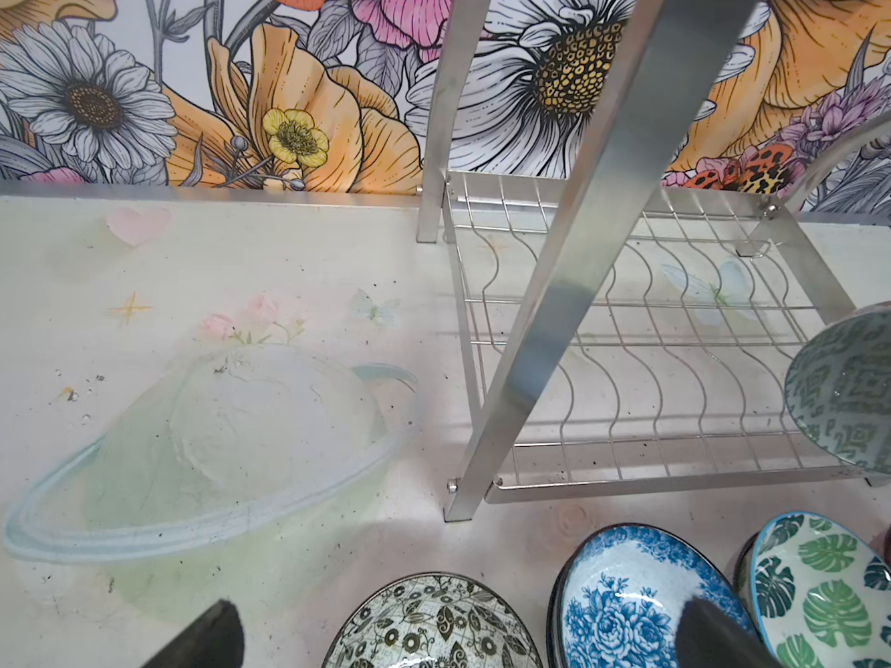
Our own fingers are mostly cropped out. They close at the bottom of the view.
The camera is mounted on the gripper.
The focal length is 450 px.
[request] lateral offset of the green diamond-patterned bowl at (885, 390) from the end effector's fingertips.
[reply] Right 29.4 cm.
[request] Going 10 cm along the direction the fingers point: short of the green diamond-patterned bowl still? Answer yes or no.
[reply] Yes.
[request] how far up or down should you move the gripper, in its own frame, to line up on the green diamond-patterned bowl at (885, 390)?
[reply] Down 6.0 cm.
